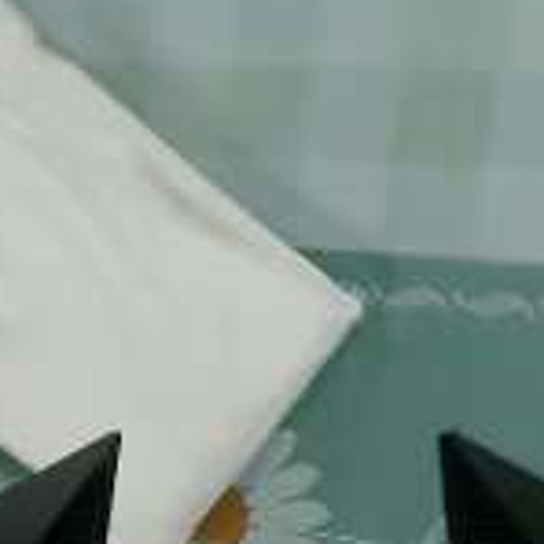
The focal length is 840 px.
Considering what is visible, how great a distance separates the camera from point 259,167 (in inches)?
15.14

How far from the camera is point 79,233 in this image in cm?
38.6

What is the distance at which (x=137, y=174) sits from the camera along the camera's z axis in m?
0.385

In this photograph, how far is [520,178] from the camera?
34.6cm

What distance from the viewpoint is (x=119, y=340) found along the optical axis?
0.386 meters

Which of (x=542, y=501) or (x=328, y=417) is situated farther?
(x=328, y=417)

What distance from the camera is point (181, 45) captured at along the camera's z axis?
39.4 cm

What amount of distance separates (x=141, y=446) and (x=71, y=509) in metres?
0.231

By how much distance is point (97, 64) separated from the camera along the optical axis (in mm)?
410

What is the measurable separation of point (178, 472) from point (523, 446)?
15.3cm

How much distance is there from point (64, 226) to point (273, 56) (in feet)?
0.401

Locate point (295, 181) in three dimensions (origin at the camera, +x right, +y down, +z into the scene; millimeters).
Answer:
(11, -40, 379)

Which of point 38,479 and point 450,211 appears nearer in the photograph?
point 38,479

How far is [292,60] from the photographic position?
0.377m

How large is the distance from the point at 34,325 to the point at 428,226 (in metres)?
0.186

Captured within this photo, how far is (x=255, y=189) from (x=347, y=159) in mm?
45

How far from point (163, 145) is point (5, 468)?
0.204 m

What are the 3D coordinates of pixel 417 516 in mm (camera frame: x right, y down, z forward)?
(63, 107, 366)

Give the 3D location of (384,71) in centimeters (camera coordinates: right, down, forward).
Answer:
(4.8, -8.6, 36.3)

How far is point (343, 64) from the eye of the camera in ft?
1.211
